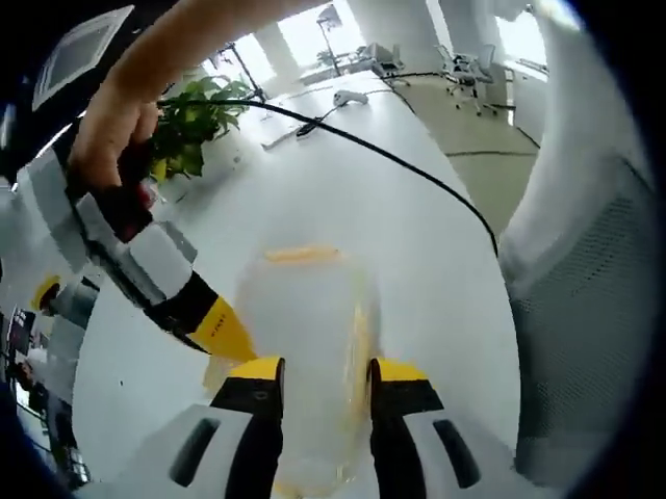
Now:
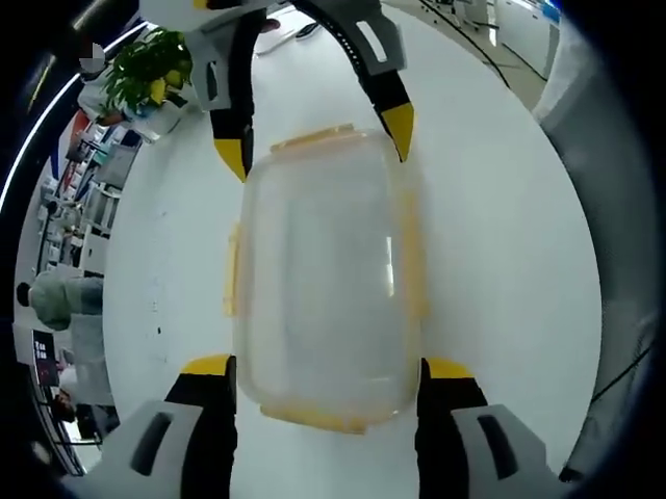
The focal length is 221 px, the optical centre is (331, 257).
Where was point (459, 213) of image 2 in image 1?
[345, 409]
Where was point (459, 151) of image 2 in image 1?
[375, 341]
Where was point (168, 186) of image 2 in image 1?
hidden
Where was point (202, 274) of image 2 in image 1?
[161, 363]
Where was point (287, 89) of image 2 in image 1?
[263, 209]
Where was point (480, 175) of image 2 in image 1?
hidden
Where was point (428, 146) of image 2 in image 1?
[345, 330]
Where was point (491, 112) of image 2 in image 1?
[443, 283]
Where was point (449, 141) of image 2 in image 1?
[369, 328]
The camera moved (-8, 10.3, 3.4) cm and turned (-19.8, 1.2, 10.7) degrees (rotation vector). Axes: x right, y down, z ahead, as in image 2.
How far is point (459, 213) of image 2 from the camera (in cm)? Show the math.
Same point in image 1: (345, 409)
Lens distortion: too large to triangulate
Depth ≈ 15.9 cm
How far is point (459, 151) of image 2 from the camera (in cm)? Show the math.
Same point in image 1: (375, 341)
Lens distortion: too large to triangulate
Depth ≈ 16.7 cm
